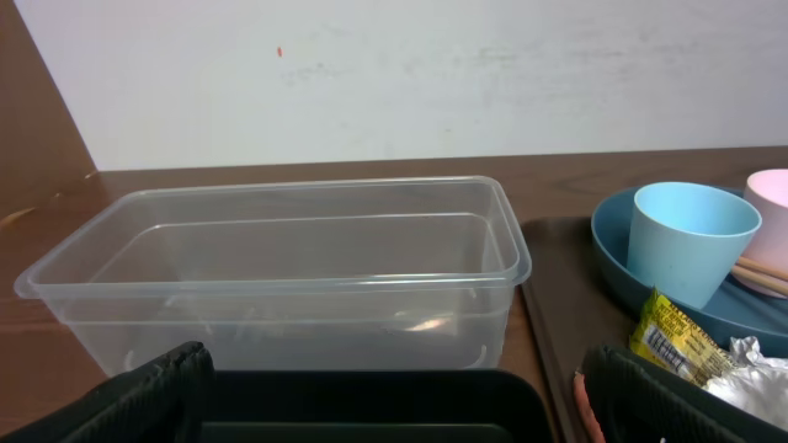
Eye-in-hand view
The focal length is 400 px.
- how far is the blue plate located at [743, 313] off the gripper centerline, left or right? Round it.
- right by 27 cm
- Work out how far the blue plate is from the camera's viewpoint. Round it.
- 30 cm
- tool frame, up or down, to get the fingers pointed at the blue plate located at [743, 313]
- down
